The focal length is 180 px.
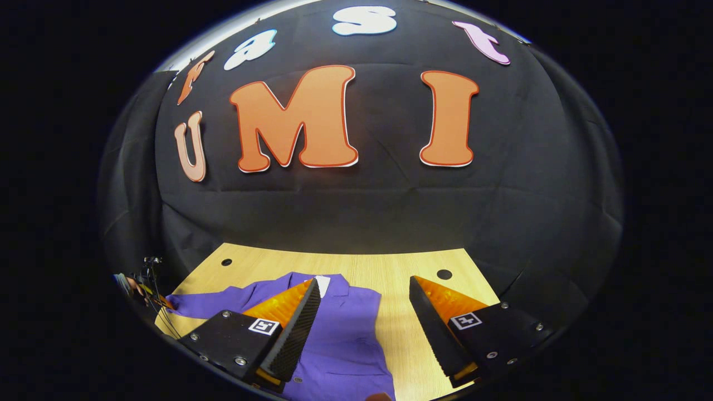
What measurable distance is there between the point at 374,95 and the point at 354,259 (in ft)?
1.929

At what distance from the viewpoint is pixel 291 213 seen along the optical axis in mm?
535

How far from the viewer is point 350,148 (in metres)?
0.401

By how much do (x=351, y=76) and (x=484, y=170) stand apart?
0.450 metres

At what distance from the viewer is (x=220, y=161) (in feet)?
1.394

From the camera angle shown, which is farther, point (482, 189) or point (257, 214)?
point (257, 214)

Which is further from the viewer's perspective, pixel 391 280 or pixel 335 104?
pixel 391 280

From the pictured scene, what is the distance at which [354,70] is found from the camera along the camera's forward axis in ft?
0.947

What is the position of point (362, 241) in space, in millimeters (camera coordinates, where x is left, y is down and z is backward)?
(-15, 144, -602)

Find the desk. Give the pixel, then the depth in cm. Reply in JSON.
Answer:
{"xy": [401, 267], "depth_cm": 56.6}

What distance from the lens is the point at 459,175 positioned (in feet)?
1.415

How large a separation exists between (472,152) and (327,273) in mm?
607

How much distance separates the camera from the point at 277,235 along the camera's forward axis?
60.7 cm

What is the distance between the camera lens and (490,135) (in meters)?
0.350

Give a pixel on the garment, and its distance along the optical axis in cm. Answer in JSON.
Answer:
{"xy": [340, 328], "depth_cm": 32.5}

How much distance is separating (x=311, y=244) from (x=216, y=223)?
45.1cm

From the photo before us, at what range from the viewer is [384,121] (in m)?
0.362

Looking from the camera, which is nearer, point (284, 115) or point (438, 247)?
point (284, 115)

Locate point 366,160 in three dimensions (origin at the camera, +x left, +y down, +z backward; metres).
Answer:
(-0.020, -0.125, -0.421)
